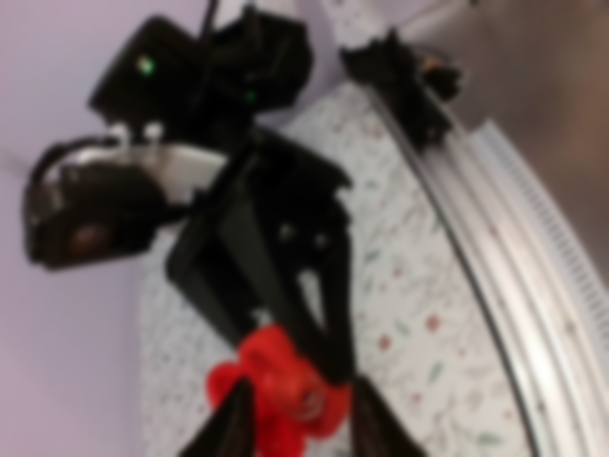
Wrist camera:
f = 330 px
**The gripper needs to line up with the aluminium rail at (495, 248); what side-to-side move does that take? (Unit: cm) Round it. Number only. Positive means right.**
22

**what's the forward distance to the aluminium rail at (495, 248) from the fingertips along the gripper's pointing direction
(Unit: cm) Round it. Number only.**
22

